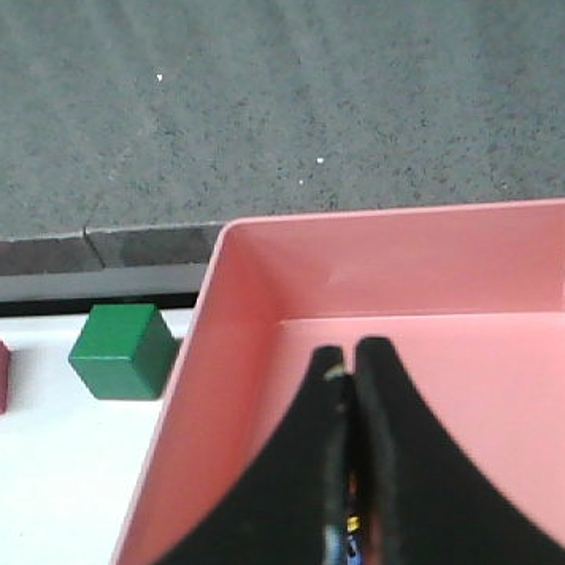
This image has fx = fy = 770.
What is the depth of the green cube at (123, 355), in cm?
53.2
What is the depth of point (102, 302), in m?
0.616
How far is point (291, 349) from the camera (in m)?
0.550
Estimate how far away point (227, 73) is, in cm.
68.8
